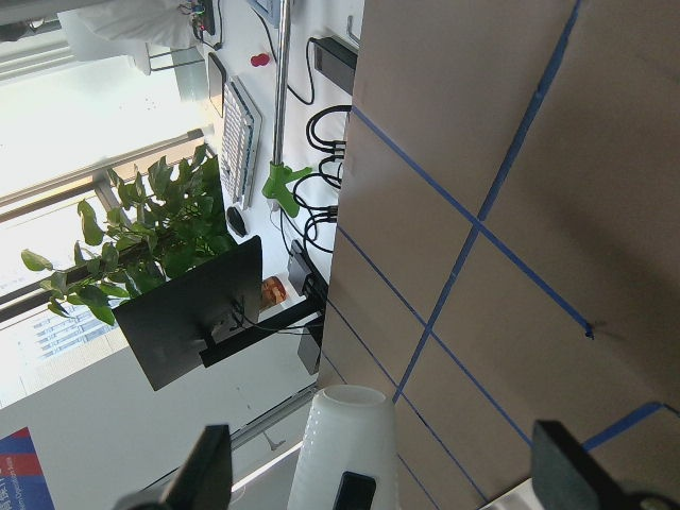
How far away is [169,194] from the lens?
292.3 cm

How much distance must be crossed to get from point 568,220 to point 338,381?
86.7cm

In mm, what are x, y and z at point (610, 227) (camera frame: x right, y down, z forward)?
(224, -23, 412)

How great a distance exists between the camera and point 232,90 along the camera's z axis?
1115 millimetres

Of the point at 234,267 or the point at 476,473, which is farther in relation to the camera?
the point at 234,267

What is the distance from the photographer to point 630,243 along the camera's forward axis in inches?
15.86

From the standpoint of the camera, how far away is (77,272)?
2836 mm

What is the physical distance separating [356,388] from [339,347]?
2.364 ft

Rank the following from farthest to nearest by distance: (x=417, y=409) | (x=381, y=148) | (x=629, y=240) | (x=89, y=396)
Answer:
(x=89, y=396) → (x=417, y=409) → (x=381, y=148) → (x=629, y=240)

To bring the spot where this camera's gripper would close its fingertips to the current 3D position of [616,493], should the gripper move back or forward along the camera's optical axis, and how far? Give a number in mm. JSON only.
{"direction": "back", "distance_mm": 49}

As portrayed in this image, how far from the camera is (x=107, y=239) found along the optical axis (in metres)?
2.986

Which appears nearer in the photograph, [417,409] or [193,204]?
[417,409]

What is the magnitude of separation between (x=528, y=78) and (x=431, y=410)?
59.7cm

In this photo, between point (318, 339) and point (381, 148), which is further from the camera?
point (318, 339)

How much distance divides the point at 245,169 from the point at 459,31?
2.924 feet

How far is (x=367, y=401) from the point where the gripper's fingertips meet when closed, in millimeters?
219

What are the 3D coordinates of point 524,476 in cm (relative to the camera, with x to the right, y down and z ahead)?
(25.6, 31.1, 69.3)

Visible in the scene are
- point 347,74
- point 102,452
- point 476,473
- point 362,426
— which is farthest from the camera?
point 102,452

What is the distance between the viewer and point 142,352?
42.02 inches

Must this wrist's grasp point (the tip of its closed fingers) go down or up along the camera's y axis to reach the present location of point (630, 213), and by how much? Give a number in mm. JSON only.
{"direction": "up", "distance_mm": 91}

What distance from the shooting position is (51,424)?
2.346m

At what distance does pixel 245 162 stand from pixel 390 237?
64.8 centimetres

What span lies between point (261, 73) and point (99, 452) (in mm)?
2051

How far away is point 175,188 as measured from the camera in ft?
9.618

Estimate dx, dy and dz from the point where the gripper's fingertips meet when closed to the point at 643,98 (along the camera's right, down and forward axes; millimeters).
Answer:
(200, -168, 186)

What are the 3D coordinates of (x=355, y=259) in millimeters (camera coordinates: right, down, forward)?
(22, 8, 839)

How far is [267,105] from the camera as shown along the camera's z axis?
104.7cm
